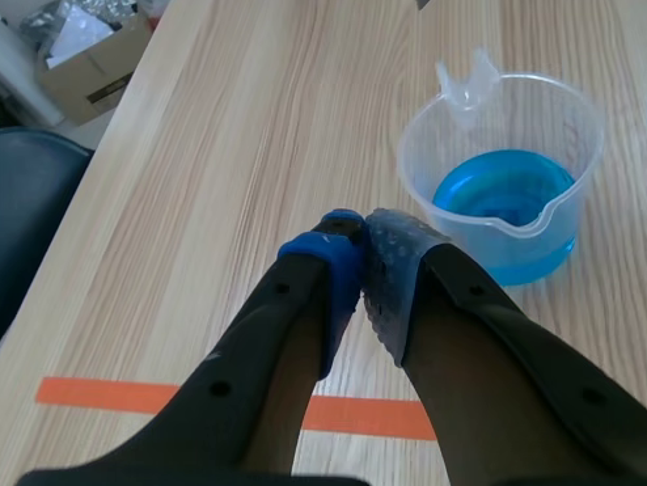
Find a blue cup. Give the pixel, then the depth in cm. (506, 190), 31.1 cm
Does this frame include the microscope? no
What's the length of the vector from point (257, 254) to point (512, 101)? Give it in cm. 19.8
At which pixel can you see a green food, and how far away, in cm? no green food visible
